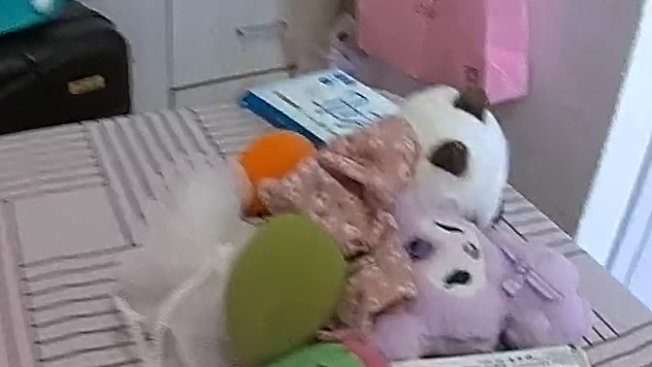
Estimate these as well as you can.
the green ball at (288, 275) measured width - 5.1 centimeters
